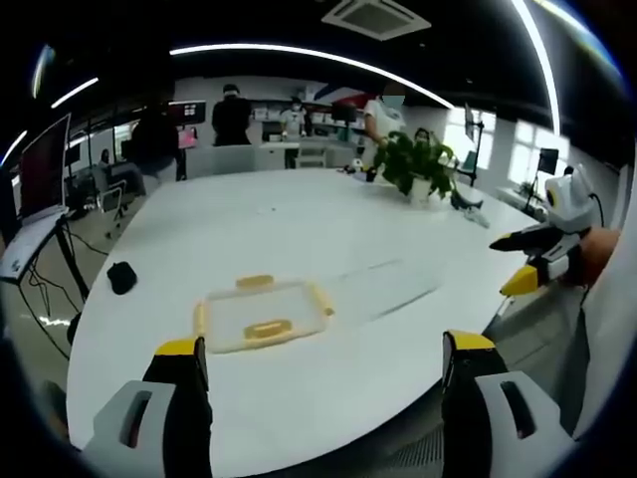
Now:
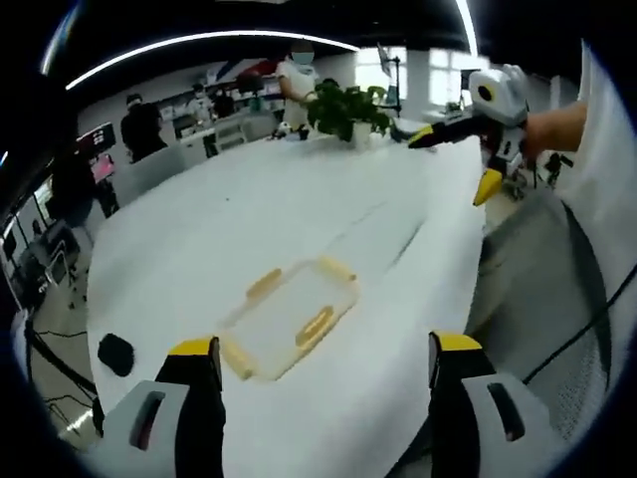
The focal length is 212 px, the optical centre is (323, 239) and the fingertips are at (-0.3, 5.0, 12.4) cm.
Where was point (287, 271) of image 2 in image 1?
[279, 282]
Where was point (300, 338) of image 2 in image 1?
[248, 332]
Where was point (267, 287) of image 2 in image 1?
[256, 286]
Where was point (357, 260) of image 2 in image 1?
[347, 300]
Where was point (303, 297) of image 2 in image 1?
[279, 307]
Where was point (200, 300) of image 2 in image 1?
[205, 273]
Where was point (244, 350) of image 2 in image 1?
[211, 321]
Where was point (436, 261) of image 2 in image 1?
[422, 331]
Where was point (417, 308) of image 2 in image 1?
[377, 366]
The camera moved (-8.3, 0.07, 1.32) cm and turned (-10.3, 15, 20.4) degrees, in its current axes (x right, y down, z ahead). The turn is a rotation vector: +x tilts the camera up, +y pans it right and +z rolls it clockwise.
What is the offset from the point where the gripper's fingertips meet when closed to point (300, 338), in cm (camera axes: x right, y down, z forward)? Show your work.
Match in image 1: (248, 332)
Lens distortion: large, but it mostly cancels out here
With the camera's turn undone = (248, 332) rotated by (10.3, -15, -20.4) degrees = (222, 328)
Shift in x = 222 - 300 = -78 px
Pixels from centre = 222 - 323 = -101 px
Depth = (focal length * move right - pixels from centre * move ahead) / shift = (212 * (-8.3) - (-101) * 1.32) / (-78) = (-1759.6 - (-133.32)) / (-78) = -1626.28 / (-78) = 20.8 cm
Right of the camera ~ -2.5 cm
Down from the camera ~ 10.4 cm
From the fingertips = (right, down, depth) - fingertips = (-2.5, 10.4, 20.8) - (-0.3, 5.0, 12.4) = (-2.2, 5.4, 8.4) cm
Would the fingertips close on that exact spot? no
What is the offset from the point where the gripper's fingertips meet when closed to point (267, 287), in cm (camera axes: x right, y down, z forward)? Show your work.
Match in image 1: (256, 286)
Lens distortion: small
With the camera's turn undone = (256, 286) rotated by (10.3, -15, -20.4) degrees = (209, 283)
Shift in x = 209 - 267 = -58 px
Pixels from centre = 209 - 323 = -114 px
Depth = (focal length * move right - pixels from centre * move ahead) / shift = (212 * (-8.3) - (-114) * 1.32) / (-58) = (-1759.6 - (-150.48)) / (-58) = -1609.12 / (-58) = 27.7 cm
Right of the camera ~ -7.7 cm
Down from the camera ~ 6.5 cm
From the fingertips = (right, down, depth) - fingertips = (-7.7, 6.5, 27.7) - (-0.3, 5.0, 12.4) = (-7.4, 1.5, 15.3) cm
Would the fingertips close on that exact spot? no
